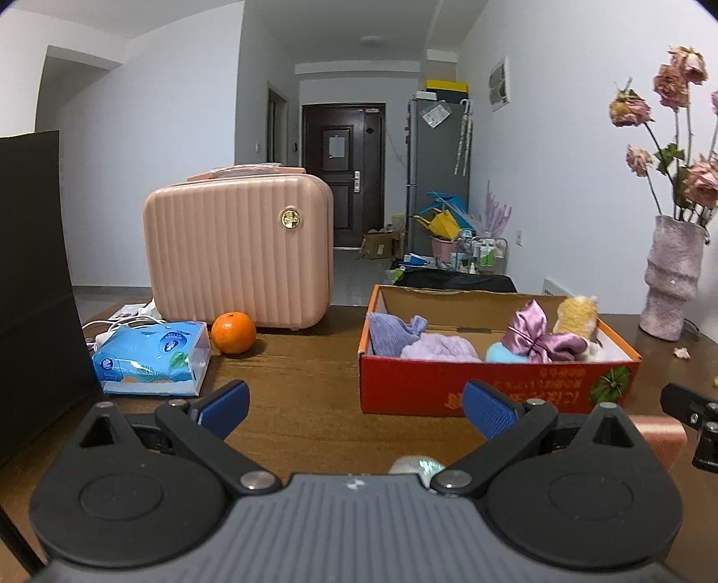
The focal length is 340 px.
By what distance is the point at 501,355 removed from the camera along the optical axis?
38.0 cm

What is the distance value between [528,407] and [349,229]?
16.069 ft

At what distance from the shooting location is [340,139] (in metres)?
4.424

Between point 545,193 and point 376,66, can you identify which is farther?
point 376,66

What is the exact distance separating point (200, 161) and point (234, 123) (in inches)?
16.85

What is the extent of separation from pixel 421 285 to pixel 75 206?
3.672m

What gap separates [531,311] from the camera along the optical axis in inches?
14.40

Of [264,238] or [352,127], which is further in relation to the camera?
[352,127]

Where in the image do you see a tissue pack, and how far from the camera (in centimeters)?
(153, 359), 32.9 centimeters

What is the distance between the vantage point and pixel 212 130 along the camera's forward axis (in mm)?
2348

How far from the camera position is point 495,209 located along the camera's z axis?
2.175 metres

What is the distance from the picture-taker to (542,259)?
4.916 ft

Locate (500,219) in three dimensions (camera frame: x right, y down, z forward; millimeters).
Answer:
(962, -545, 2073)

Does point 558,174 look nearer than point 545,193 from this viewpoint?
Yes

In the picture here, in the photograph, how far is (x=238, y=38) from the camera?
2052mm

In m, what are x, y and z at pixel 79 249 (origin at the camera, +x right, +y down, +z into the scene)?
(-3.083, -0.571, 2.745)

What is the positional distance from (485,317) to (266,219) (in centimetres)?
37.0

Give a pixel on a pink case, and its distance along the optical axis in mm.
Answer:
(238,251), 468 mm

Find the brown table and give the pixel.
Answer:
(292, 404)

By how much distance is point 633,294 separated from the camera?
805 mm
